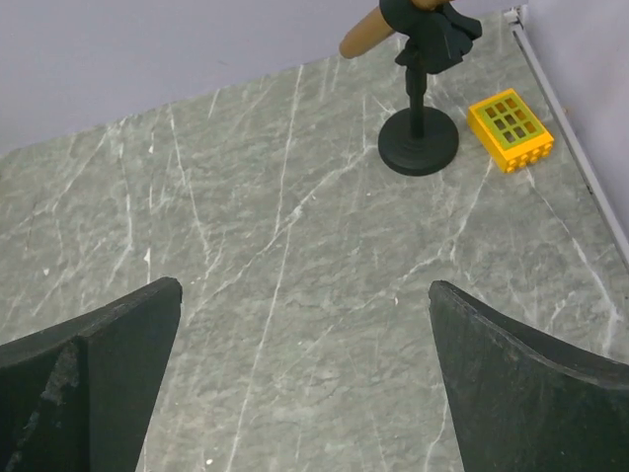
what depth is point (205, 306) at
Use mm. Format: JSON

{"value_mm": 580}

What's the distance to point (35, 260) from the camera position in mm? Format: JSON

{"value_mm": 681}

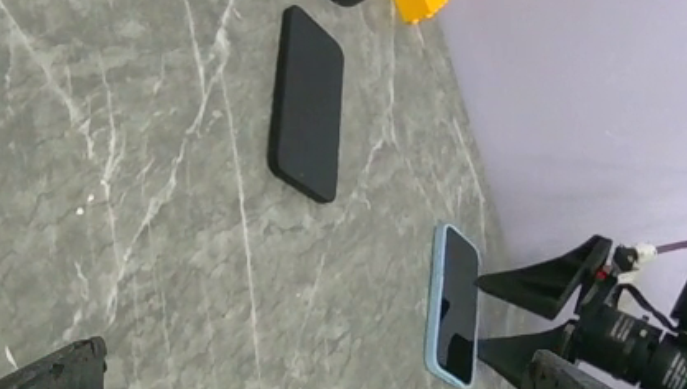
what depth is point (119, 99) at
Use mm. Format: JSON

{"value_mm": 414}

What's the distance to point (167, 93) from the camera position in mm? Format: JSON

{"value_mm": 445}

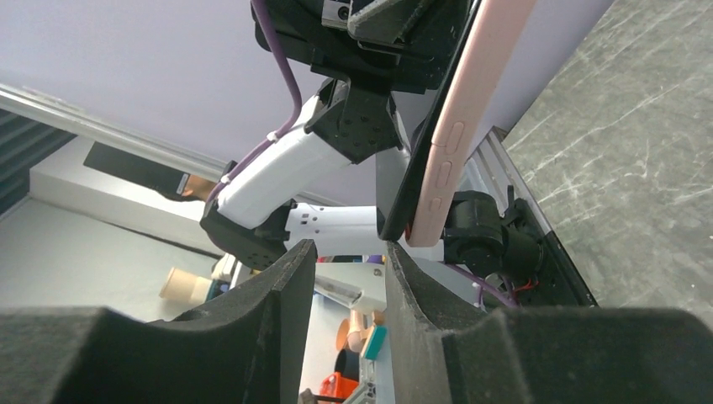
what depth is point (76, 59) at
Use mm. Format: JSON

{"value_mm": 601}

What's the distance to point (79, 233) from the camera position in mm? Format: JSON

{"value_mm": 2901}

